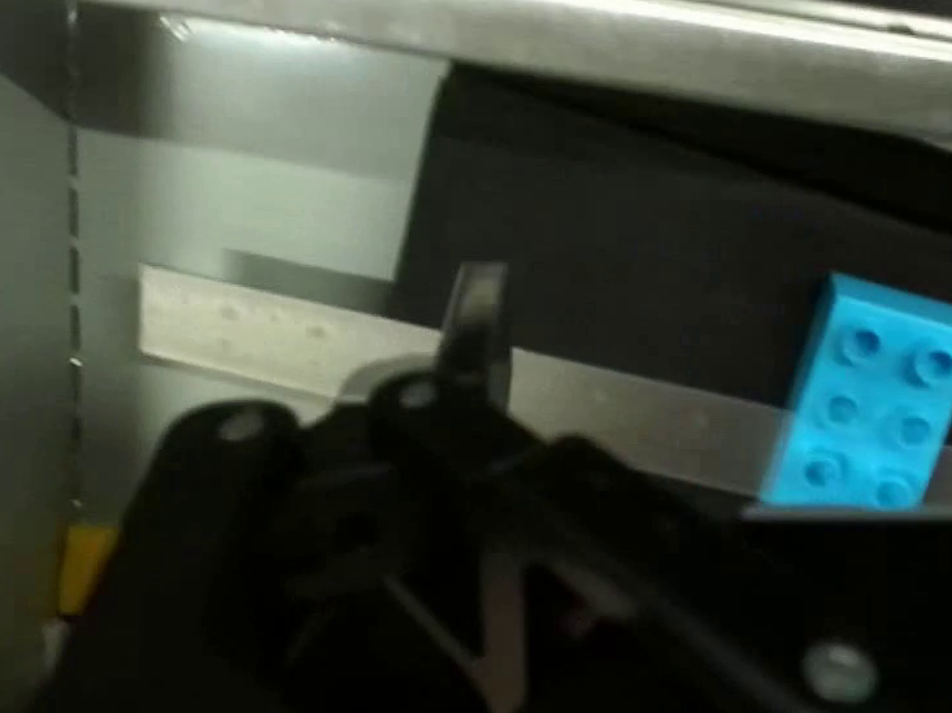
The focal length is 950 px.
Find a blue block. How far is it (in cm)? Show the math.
Pixel: (887, 360)
Opposite edges: (794, 384), (947, 430)
Apparent size = sqrt((947 - 794)**2 + (430 - 384)**2) = 160 px
Physical size ~ 4.3 cm
Distance = focal length * physical size / apparent size = 950 * 4.3 / 160 = 25.5 cm
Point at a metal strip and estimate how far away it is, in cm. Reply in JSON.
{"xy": [247, 334], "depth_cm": 29.6}
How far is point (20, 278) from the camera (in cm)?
28.0
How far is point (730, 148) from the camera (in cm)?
26.0
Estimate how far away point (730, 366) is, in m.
0.28
